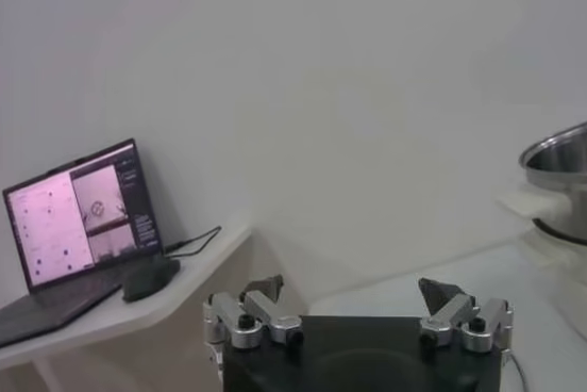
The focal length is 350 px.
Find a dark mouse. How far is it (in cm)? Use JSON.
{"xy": [147, 280], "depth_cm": 50.4}
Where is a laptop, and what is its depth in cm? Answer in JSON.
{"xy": [80, 209], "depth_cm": 76.1}
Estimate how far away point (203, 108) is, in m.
0.712
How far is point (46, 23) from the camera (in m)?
0.713
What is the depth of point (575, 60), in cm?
61.0
